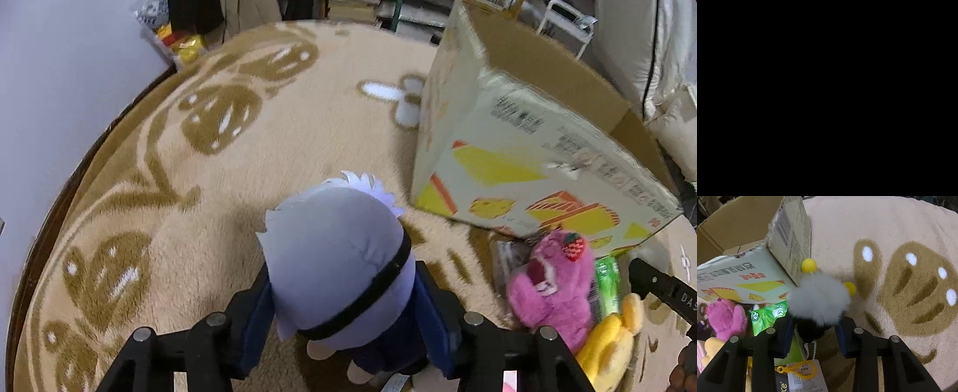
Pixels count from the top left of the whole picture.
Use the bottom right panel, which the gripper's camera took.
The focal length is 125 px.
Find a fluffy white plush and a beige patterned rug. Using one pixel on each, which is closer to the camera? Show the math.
Fluffy white plush: pixel (818, 300), depth ≈ 9.1 cm
Beige patterned rug: pixel (895, 242), depth ≈ 17.2 cm
Depths: 9.1 < 17.2
Closer: fluffy white plush
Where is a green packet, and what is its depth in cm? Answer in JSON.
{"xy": [766, 317], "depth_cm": 13.3}
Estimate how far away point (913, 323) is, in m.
0.11
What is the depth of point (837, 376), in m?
0.11
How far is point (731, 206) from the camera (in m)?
0.16
